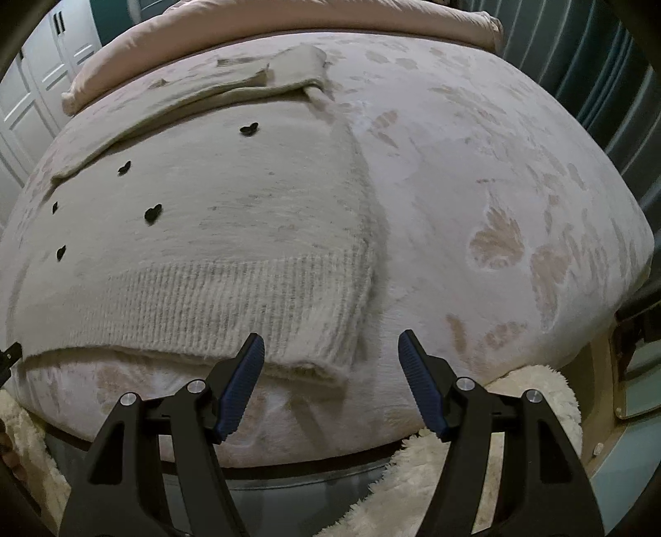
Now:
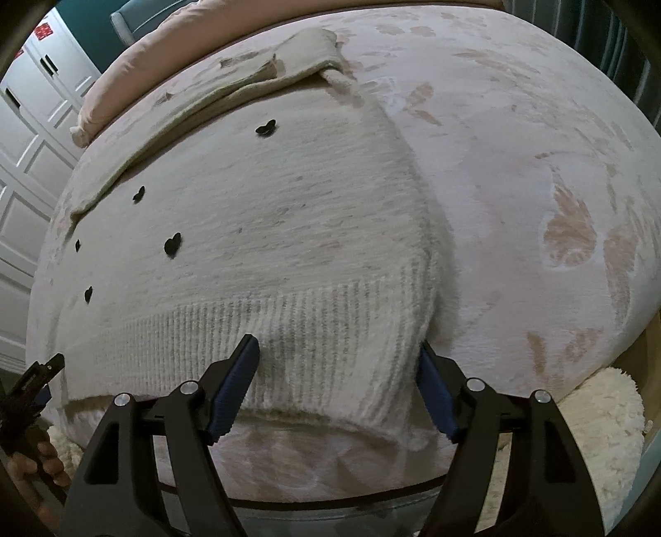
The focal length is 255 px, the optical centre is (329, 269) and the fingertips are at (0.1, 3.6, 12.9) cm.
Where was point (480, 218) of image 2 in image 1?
[414, 221]
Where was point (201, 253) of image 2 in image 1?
[179, 223]
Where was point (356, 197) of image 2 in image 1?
[315, 193]
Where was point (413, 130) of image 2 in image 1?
[371, 148]
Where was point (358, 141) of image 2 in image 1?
[325, 151]
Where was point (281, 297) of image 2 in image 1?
[242, 264]
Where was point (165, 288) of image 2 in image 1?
[141, 249]
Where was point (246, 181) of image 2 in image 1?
[227, 169]
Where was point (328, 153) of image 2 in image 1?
[299, 157]
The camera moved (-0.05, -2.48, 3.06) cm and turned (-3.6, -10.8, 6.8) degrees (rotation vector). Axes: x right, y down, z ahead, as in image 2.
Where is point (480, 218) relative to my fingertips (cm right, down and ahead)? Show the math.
In image 1: (414, 221)
Lens distortion: too large to triangulate
Depth ≈ 13.6 cm
Right of the camera ≈ 9.3 cm
Down from the camera ≈ -3.1 cm
Offset = (right, down, depth) - fingertips = (9.3, -3.1, 13.6) - (0.1, 3.6, 12.9) = (9.2, -6.7, 0.7) cm
Would the fingertips close on that exact spot? no
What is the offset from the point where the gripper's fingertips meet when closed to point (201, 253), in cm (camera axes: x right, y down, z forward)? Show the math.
In image 1: (179, 223)
Lens distortion: too large to triangulate
Depth ≈ 15.8 cm
Right of the camera ≈ -8.7 cm
Down from the camera ≈ -1.0 cm
Offset = (right, down, depth) - fingertips = (-8.7, -1.0, 15.8) - (0.1, 3.6, 12.9) = (-8.8, -4.6, 2.9) cm
Would the fingertips close on that exact spot? no
